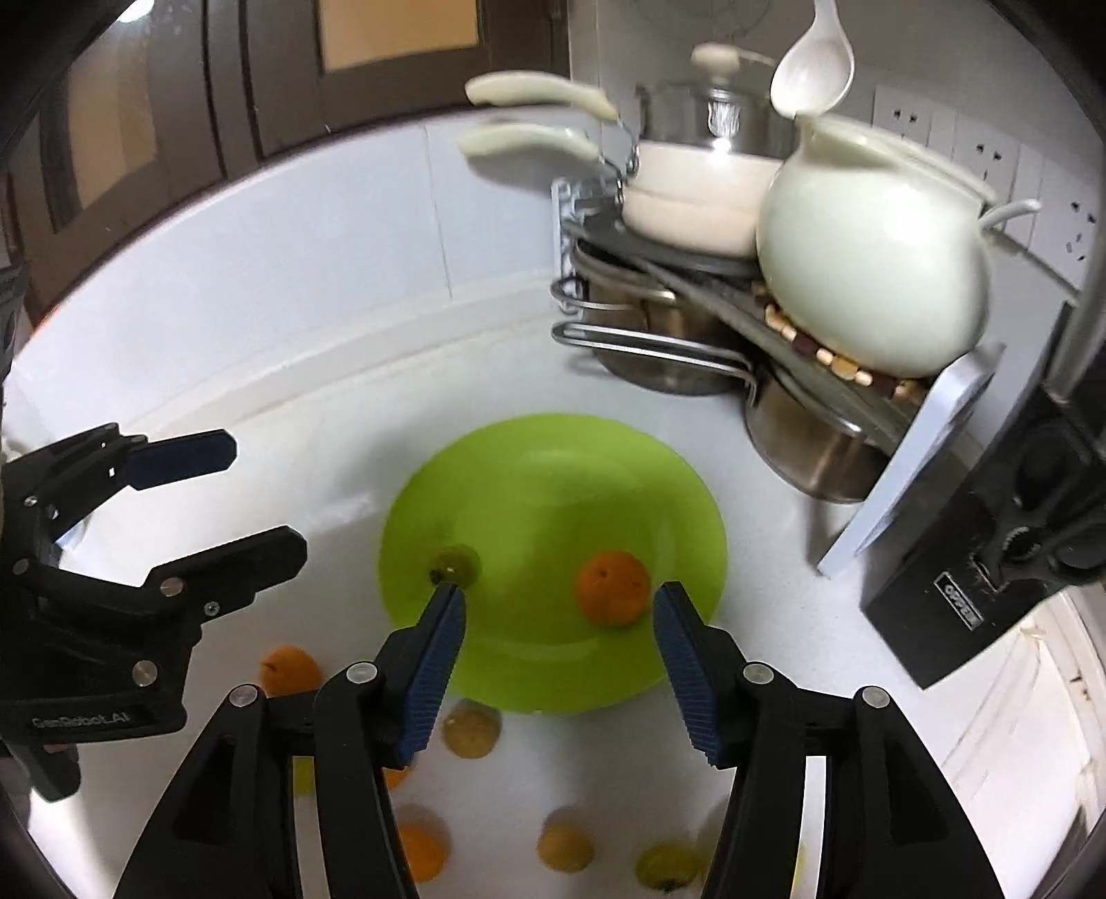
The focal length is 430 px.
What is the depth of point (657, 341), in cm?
31.9
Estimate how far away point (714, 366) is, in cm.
30.0
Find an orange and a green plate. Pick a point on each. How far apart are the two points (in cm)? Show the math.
Orange: at (612, 581), depth: about 21.5 cm
Green plate: at (539, 494), depth: about 30.2 cm
Gap in the image plane: about 5.9 cm
Depth gap = 30.2 - 21.5 = 8.7 cm
Straight-line distance = sqrt(gap in the image plane^2 + depth gap^2) = sqrt(5.9^2 + 8.7^2) = 10.5 cm
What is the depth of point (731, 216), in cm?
25.0
